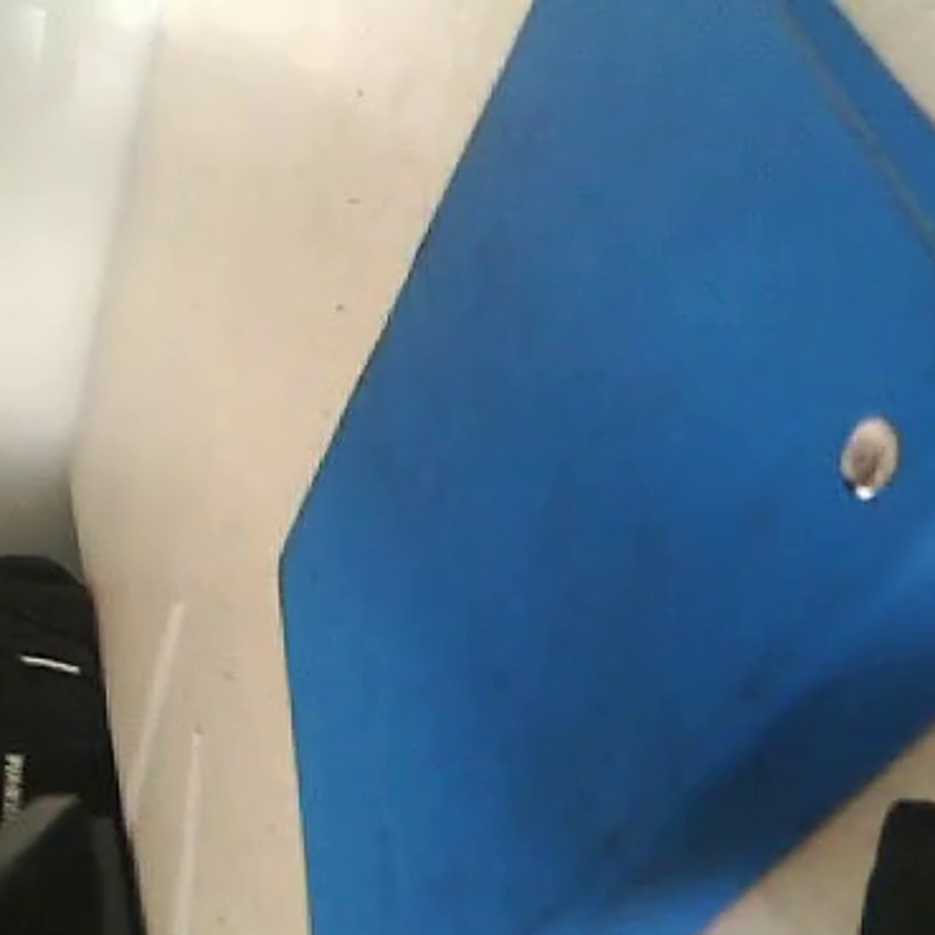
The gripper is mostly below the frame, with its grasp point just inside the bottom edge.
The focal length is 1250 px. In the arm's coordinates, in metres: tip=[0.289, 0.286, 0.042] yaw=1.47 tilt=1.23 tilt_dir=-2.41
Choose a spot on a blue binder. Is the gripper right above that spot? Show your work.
Blue binder: pixel (601, 619)
Where the gripper would land: (886, 911)
Offset right in the picture ≈ -0.018 m
Offset up in the picture ≈ 0.034 m
Picture right, in the arm's axes = (cos(yaw), sin(yaw)) = (cos(1.47), sin(1.47)) = (0.101, 0.995)
Picture up, in the arm's axes = (-sin(yaw), cos(yaw)) = (-0.995, 0.101)
Move = offset right · picture right + offset up · picture up = -0.018 · (0.101, 0.995) + 0.034 · (-0.995, 0.101) = (-0.036, -0.014) m
Target = tip + move = (0.289, 0.286) + (-0.036, -0.014) = (0.253, 0.272) m
Length of the move = √((-0.036)² + (-0.014)²) = 0.039 m
Lined up (within 0.02 m)? 0.039 ≥ 0.02, so no
